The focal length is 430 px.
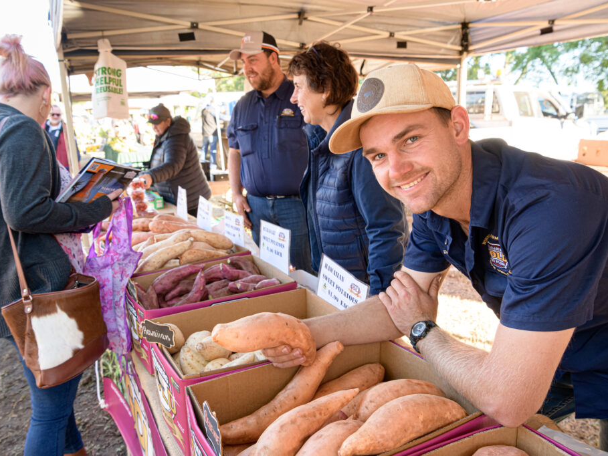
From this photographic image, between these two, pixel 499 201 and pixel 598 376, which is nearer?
pixel 499 201

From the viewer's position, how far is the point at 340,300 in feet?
5.64

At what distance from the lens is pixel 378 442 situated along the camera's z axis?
3.08ft

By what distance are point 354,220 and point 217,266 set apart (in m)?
0.76

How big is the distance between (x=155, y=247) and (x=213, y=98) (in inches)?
602

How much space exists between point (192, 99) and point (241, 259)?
13706 mm

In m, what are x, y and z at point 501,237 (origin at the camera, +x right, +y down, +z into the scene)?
(0.51, 0.02, 1.11)

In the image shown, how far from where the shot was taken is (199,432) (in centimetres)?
101

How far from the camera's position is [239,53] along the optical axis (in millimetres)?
3985

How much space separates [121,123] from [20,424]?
898cm

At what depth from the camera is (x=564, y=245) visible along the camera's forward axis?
939 mm

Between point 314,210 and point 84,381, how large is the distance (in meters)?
2.72

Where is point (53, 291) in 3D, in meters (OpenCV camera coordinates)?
(-1.18, 0.30, 2.02)

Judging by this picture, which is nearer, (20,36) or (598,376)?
(598,376)

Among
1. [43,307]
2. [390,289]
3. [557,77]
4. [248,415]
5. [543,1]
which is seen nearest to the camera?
[248,415]

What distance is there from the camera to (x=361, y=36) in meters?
5.54

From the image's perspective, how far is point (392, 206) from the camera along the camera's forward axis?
202cm

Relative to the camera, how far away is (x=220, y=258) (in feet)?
8.05

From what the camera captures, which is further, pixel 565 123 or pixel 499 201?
pixel 565 123

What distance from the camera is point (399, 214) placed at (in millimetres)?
2033

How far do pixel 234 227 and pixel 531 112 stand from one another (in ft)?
28.1

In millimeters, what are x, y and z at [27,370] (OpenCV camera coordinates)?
(-1307, 675, 2024)

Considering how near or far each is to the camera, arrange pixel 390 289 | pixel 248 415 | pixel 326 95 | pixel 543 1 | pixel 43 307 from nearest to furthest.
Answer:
pixel 248 415
pixel 390 289
pixel 43 307
pixel 326 95
pixel 543 1
